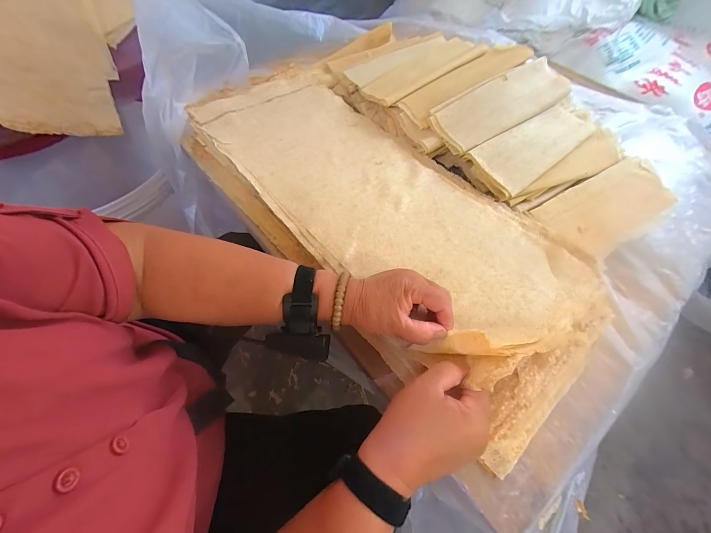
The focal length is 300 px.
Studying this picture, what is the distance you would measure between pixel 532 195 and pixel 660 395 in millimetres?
857

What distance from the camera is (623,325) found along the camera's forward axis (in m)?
0.426

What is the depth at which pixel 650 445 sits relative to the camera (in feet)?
2.698

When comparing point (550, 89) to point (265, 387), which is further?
point (265, 387)

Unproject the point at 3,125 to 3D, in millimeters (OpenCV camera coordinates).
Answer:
(-690, -276, 585)

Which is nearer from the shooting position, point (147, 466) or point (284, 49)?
point (147, 466)

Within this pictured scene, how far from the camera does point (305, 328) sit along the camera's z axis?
1.119ft

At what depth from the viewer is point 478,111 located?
546 millimetres

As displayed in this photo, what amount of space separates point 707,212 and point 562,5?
0.985m

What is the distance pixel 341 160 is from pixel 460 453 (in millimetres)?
465

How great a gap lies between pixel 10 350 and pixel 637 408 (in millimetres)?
1272

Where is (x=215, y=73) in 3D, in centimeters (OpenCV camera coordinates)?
(-30.9, -42.7, 66.0)

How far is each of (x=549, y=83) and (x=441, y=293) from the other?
53.2 cm

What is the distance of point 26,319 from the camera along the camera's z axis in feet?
0.653

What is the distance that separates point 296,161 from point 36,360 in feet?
1.405

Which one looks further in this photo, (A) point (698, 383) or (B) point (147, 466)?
(A) point (698, 383)

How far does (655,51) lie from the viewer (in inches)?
39.23

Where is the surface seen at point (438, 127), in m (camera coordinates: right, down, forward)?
(0.152, -0.253, 0.545)

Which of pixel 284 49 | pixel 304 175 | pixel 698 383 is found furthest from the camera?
pixel 698 383

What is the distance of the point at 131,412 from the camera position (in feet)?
0.783

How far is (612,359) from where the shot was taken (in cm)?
39.6

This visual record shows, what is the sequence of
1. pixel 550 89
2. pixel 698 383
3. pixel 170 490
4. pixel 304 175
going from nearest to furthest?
pixel 170 490
pixel 304 175
pixel 550 89
pixel 698 383

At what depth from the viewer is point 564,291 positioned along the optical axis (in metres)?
0.402
